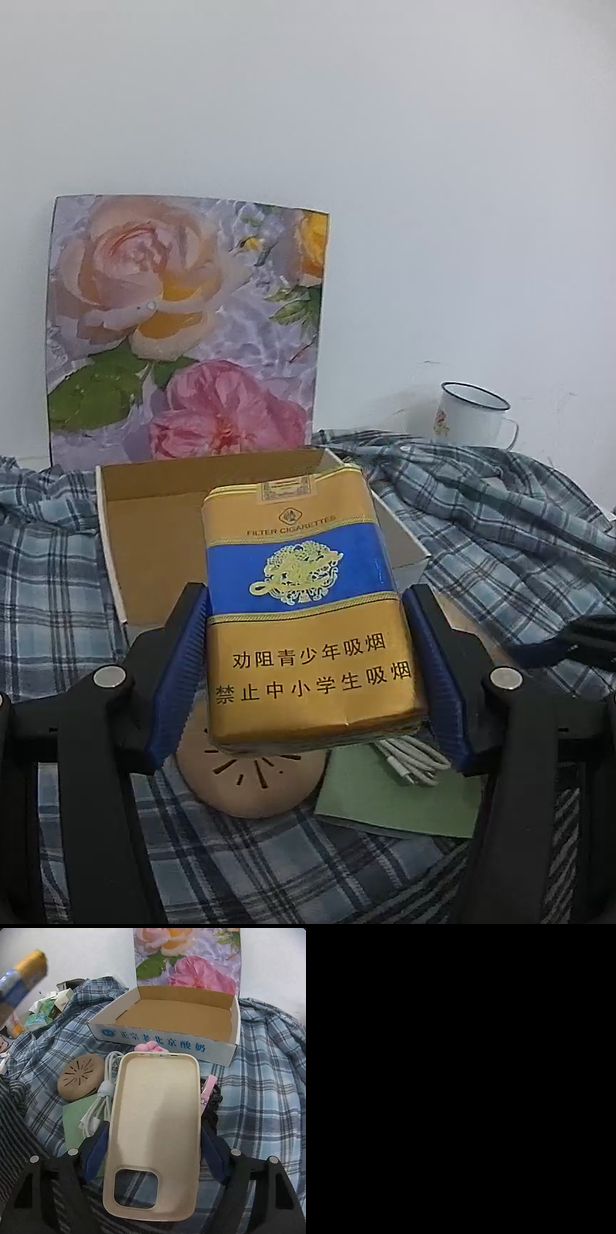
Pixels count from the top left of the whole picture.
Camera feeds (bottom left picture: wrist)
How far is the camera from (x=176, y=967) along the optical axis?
0.926 feet

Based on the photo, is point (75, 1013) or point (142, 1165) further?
point (75, 1013)

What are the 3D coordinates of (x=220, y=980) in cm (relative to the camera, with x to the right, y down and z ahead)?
(15.5, -23.4, 24.9)

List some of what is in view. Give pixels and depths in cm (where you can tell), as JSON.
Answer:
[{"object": "white coiled cable", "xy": [104, 1100]}, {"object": "green card", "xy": [76, 1116], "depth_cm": 13.2}, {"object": "box", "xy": [165, 1039], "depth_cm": 17.0}, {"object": "round tan slotted disc", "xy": [80, 1079], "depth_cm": 16.9}, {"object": "pink clip", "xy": [207, 1093], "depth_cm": 11.5}, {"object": "beige soft phone case", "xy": [155, 1116], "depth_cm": 11.0}]

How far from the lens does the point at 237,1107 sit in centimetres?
11.8

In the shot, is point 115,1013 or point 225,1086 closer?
point 225,1086

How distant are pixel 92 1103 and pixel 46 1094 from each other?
0.10 meters

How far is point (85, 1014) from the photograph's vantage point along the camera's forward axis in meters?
0.31

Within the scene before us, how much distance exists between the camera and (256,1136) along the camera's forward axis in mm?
96

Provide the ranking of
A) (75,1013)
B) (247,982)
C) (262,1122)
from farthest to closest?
1. (75,1013)
2. (247,982)
3. (262,1122)

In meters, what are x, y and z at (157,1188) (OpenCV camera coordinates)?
(0.004, 0.078, 0.084)

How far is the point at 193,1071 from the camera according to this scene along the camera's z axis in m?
0.12

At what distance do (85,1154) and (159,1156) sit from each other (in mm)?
53

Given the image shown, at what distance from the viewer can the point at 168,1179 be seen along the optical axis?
0.09 metres

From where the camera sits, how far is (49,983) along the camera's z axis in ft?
1.83

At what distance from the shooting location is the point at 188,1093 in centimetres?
11.3

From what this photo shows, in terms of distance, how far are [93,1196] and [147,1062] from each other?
0.419 feet

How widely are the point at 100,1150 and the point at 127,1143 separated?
2.4 centimetres
